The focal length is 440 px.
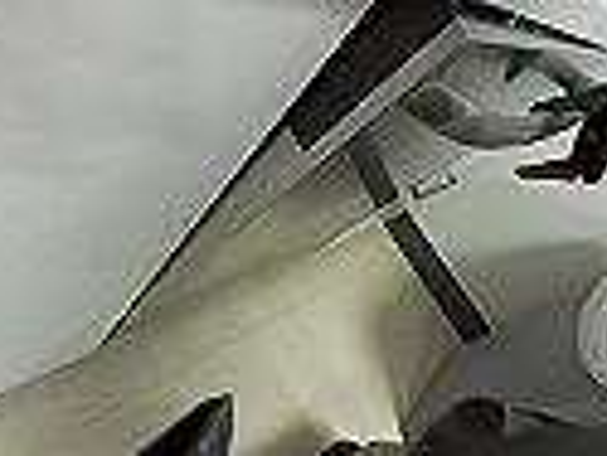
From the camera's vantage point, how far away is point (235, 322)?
105.2cm

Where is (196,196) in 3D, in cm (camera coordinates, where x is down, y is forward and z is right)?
(-2.8, 39.5, -9.6)

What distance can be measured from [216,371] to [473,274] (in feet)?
3.014

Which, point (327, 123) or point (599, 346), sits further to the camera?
point (599, 346)

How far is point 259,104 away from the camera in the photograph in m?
0.305

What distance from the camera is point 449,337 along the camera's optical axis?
150.7 centimetres

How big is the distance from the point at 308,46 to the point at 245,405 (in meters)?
0.864

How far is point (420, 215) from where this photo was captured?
1527mm

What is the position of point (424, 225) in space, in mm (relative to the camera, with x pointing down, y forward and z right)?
(-9, 1527, 417)

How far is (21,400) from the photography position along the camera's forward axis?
74.2 centimetres

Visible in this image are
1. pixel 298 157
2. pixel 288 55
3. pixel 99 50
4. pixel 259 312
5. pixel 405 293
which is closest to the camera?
pixel 99 50

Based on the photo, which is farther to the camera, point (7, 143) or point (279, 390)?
point (279, 390)

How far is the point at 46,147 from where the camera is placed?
23.8 cm

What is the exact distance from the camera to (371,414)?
45.29 inches

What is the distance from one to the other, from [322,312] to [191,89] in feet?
3.393

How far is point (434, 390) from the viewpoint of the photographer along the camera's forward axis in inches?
49.33

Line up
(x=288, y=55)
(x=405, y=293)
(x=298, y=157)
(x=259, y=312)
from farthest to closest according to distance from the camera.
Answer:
1. (x=405, y=293)
2. (x=259, y=312)
3. (x=298, y=157)
4. (x=288, y=55)

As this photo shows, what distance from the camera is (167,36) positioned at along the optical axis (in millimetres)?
211

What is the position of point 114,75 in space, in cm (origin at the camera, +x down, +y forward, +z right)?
(-7.6, 21.5, -9.3)

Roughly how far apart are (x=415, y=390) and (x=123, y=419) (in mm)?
818

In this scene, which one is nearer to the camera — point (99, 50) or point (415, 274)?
point (99, 50)

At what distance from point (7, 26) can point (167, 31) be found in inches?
2.63

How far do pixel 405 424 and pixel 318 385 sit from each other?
292 millimetres
